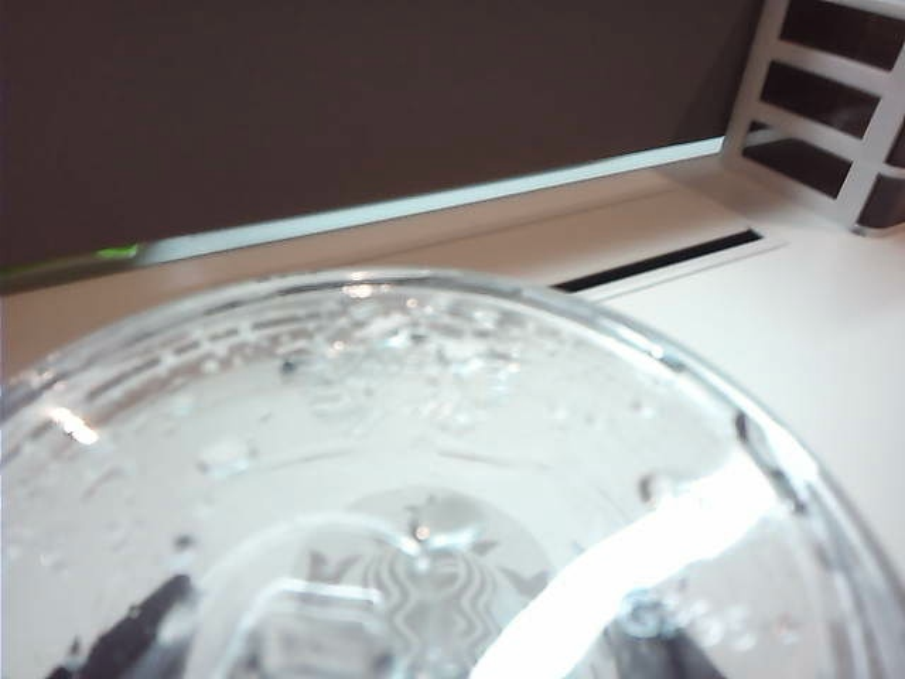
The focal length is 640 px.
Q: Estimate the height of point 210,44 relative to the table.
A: It's 12.8 cm up.
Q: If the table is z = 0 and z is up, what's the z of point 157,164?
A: It's 6.5 cm up.
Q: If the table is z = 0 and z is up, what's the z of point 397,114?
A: It's 7.7 cm up.
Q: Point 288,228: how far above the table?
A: It's 0.0 cm up.
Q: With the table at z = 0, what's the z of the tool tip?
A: The tips are 13.7 cm up.
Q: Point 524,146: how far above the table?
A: It's 4.0 cm up.
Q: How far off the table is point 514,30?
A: It's 12.5 cm up.
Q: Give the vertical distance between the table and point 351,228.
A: It's 0.0 cm up.
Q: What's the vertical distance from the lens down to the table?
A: It's 22.6 cm up.
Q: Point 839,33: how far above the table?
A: It's 12.9 cm up.
